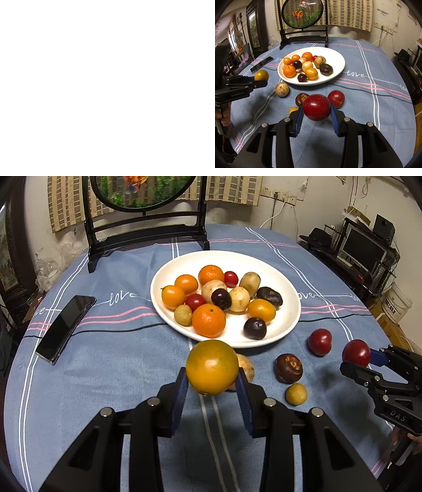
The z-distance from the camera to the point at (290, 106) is 0.196 m.
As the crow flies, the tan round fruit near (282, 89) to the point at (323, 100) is 0.144 m.
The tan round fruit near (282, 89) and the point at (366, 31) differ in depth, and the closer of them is the tan round fruit near (282, 89).
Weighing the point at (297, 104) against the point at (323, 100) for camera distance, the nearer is the point at (323, 100).
